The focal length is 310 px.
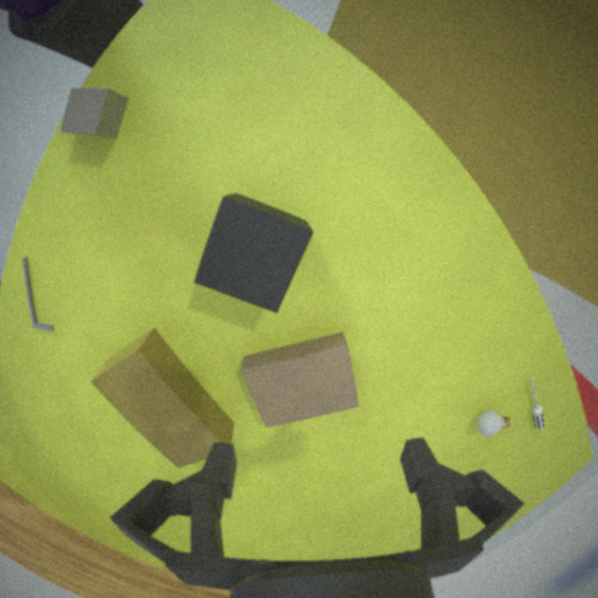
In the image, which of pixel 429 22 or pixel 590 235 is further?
pixel 590 235

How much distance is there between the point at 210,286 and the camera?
162 mm

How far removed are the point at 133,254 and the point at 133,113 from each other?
10.1cm

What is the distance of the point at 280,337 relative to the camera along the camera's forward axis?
0.232m

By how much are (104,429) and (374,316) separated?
0.291 metres

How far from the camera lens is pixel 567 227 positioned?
517mm

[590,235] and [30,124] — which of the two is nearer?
[590,235]

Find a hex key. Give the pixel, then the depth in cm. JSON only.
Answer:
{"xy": [31, 299], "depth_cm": 20.0}

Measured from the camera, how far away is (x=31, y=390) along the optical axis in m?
0.239

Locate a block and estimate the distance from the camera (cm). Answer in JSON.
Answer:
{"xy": [163, 401], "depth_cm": 20.7}

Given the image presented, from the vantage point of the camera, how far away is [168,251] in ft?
0.661

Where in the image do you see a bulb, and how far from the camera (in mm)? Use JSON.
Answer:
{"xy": [492, 422], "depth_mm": 257}

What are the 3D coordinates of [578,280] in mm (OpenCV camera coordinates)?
(772, -75, 614)

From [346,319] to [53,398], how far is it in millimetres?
309

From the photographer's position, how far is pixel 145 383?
0.201 metres

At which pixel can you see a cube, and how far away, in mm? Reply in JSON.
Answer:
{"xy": [253, 251], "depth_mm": 156}

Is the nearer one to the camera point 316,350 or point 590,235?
point 316,350

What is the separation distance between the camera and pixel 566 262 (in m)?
0.624

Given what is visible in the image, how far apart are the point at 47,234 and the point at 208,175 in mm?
142

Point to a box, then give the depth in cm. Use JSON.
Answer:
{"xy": [301, 379], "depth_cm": 22.1}

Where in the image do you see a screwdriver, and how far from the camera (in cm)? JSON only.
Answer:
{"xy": [536, 410], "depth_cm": 27.8}

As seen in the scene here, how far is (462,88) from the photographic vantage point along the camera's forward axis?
464 mm

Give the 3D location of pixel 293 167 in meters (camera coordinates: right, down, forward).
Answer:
(-0.003, -0.085, 0.187)
